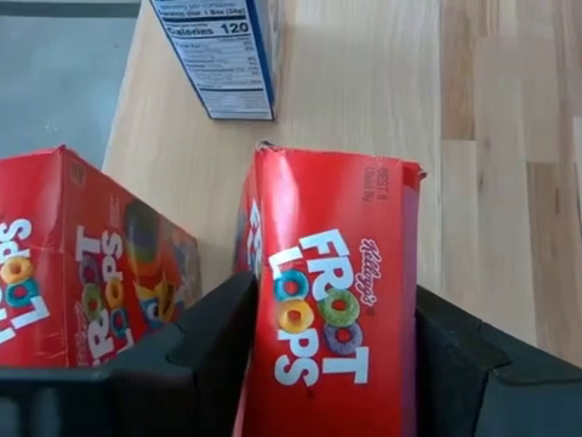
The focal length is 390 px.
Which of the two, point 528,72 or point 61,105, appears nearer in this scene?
point 528,72

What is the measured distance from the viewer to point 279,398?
0.239 feet

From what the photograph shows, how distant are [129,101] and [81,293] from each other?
174 mm

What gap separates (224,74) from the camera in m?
0.185

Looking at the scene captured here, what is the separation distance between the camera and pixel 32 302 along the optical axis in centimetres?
8.8

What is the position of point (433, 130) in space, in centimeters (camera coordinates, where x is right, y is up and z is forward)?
(8.0, 5.0, 22.3)

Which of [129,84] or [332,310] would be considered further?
[129,84]

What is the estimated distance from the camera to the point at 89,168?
11.4 centimetres

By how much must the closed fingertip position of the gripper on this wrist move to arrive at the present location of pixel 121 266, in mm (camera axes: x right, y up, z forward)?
(-63, 5, 15)

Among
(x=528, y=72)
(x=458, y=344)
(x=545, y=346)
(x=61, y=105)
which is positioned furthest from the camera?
(x=61, y=105)

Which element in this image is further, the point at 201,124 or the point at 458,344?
the point at 201,124

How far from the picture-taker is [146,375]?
0.041 m

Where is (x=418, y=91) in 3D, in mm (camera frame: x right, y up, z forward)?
(74, 74, 230)

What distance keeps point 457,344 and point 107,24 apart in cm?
183.7

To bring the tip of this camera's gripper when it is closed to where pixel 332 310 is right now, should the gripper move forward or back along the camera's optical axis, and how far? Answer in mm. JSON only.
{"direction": "back", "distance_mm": 34}

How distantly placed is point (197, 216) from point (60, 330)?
131mm

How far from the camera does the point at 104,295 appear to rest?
112 mm

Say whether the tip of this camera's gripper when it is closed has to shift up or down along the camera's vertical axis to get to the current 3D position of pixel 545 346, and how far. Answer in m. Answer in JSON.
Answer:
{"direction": "down", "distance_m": 0.085}

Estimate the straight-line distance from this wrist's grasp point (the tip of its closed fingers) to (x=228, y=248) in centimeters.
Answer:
11.2

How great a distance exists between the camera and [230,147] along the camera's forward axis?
22.9 cm

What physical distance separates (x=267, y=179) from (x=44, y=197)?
5.7 cm

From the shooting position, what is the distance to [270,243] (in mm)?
80

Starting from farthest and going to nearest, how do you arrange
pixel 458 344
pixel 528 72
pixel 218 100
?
pixel 528 72 > pixel 218 100 > pixel 458 344

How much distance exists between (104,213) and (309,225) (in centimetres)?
7.2

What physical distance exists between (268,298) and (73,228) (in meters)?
0.059

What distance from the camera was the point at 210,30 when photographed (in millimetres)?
156

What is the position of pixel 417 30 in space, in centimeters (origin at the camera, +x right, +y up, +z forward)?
(7.7, 11.5, 24.1)
